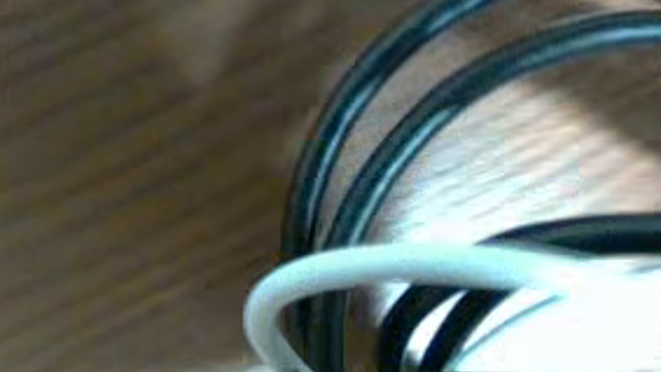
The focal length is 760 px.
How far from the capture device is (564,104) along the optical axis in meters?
0.118

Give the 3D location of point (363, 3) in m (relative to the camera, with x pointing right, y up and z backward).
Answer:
(0.005, 0.026, -0.110)

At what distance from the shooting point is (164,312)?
0.113 metres

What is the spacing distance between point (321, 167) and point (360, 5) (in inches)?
0.94

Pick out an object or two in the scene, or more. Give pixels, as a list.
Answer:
- white strand [454, 274]

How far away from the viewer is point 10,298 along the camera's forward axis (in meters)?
0.109

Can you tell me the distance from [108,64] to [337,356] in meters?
0.052

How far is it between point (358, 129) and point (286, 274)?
2.4cm

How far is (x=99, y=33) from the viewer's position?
0.346 feet

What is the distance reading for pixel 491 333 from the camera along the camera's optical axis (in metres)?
0.119

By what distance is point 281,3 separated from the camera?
0.109 meters

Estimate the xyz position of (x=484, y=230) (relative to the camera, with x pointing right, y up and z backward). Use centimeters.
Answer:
(2.5, -0.7, -11.9)

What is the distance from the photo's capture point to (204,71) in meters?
0.108

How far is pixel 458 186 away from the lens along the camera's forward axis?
0.117 meters
